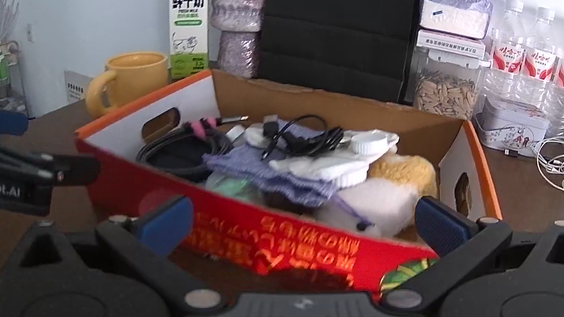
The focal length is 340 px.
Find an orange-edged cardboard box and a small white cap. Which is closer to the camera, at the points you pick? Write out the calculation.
Orange-edged cardboard box: at (261, 239), depth ≈ 20.2 cm
Small white cap: at (374, 141), depth ≈ 26.4 cm
Comparison: 20.2 < 26.4
Closer: orange-edged cardboard box
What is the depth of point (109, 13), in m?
0.90
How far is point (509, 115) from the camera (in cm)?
44.0
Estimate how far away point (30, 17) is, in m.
1.15
